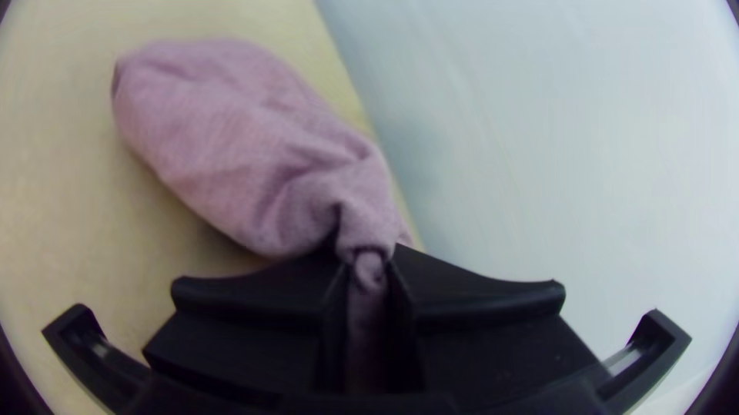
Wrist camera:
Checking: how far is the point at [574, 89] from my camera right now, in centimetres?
~20.3 cm
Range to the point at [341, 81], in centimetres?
~25.4 cm
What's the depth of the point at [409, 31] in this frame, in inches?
~10.3 in
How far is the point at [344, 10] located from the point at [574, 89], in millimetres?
~282 mm
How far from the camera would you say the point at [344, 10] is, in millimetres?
~281 mm
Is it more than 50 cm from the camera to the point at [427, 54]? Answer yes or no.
no
